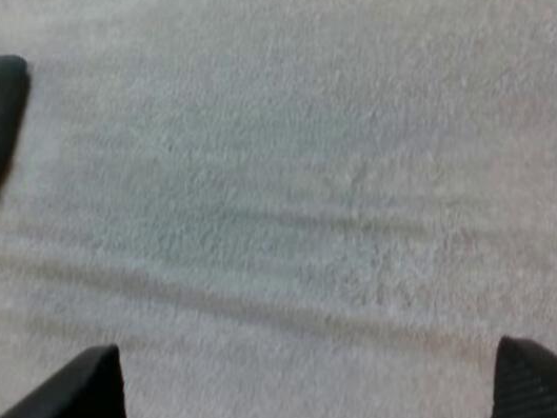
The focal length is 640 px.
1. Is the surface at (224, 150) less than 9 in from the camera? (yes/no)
no
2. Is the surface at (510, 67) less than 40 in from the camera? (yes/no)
yes
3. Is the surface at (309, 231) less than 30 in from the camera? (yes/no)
yes
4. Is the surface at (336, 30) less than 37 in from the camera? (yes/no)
yes
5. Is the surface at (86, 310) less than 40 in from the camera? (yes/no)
yes
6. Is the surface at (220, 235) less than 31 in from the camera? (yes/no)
yes
